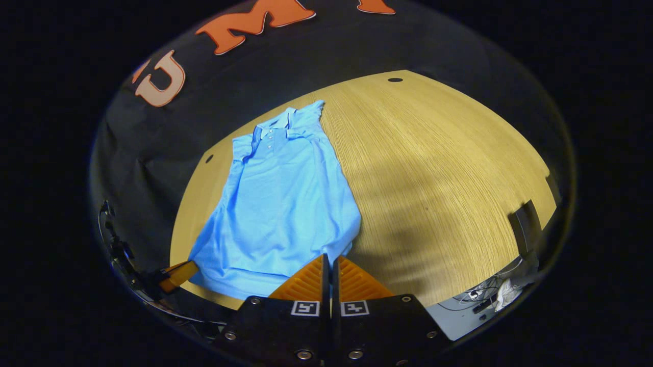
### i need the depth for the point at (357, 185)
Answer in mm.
231 millimeters

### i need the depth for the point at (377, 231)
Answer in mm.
184 millimeters

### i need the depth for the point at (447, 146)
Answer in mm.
210 millimeters

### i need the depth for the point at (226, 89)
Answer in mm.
417 millimeters

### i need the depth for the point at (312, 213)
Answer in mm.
225 millimeters

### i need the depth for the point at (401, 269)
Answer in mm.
147 millimeters

